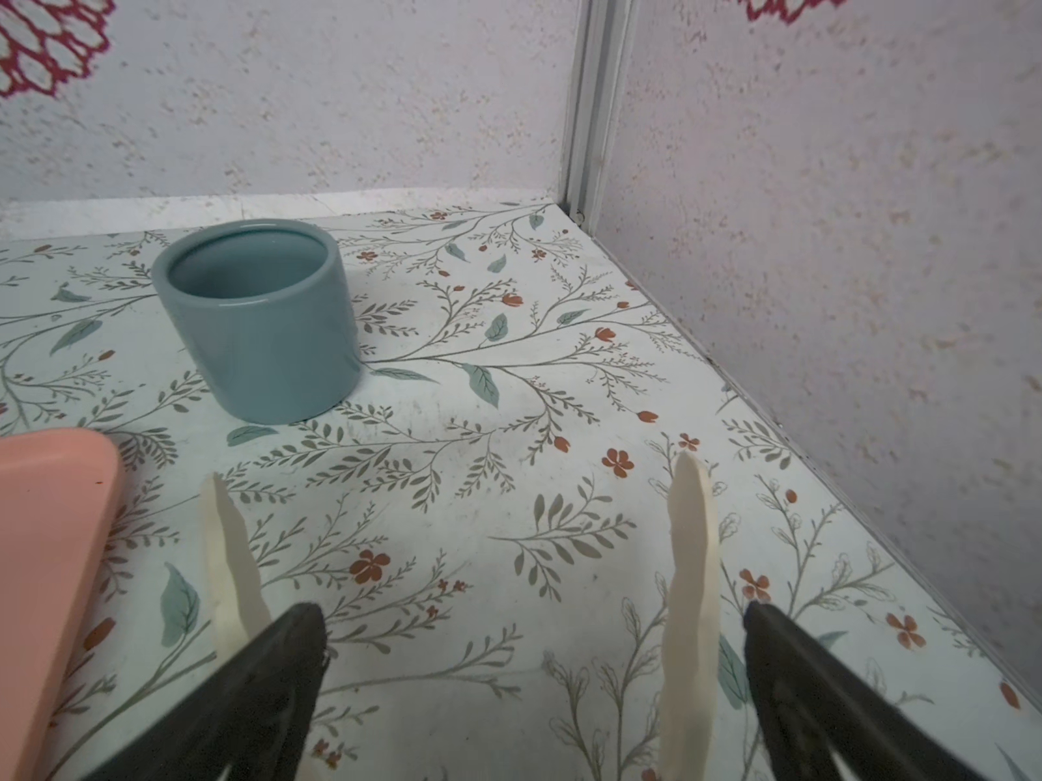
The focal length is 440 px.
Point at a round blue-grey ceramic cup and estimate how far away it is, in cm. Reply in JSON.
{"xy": [258, 317], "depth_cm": 18.3}
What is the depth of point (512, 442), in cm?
23.6
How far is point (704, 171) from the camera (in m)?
0.357
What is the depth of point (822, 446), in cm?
30.2
